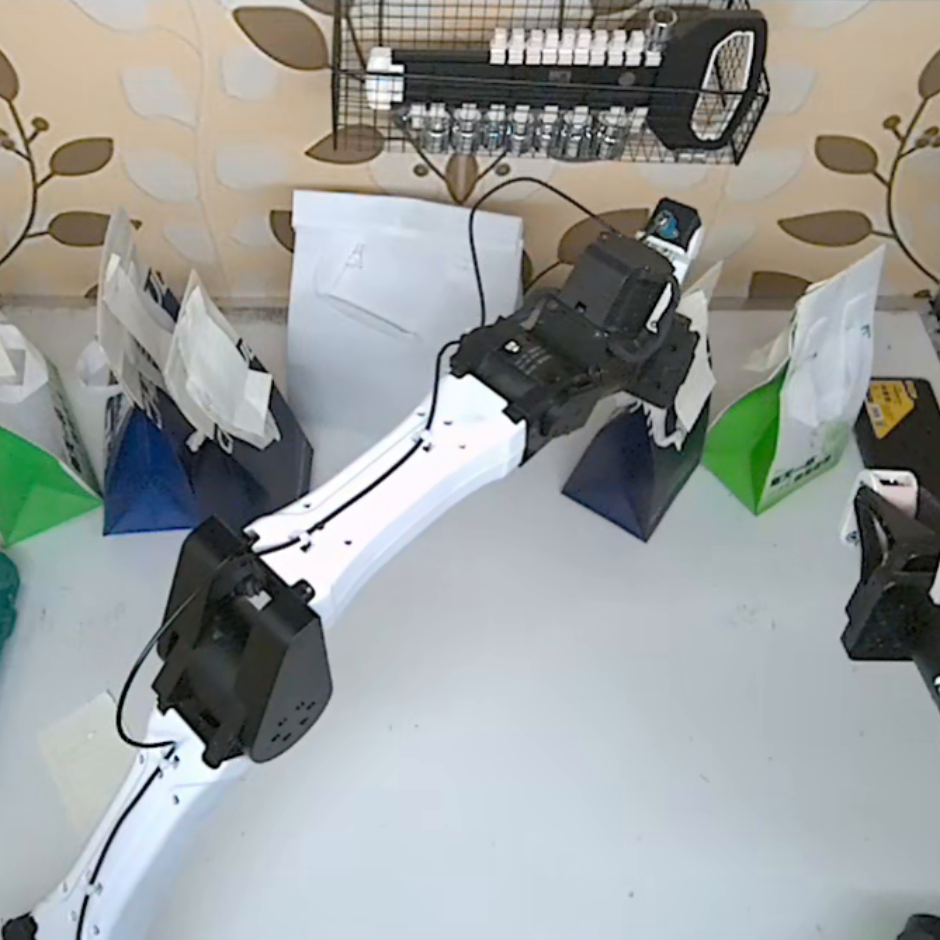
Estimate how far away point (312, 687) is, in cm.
58.4
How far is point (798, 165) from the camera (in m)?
1.102
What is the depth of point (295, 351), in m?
1.082
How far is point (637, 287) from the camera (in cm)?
67.1
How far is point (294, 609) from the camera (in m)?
0.547
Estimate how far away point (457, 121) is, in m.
0.886
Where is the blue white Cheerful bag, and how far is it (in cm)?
(151, 482), 100.8 cm
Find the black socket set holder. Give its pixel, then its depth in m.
(692, 77), 0.847 m
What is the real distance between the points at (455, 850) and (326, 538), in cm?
41.4
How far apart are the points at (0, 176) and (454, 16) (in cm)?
53.1
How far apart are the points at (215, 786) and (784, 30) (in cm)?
84.8
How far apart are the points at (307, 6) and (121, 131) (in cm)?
24.6
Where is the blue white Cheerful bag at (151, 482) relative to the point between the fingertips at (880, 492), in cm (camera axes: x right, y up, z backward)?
-53.0, -2.2, -38.5
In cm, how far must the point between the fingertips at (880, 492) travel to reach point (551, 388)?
20.6
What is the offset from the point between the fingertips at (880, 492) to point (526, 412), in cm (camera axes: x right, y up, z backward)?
-21.2, 4.8, -0.6
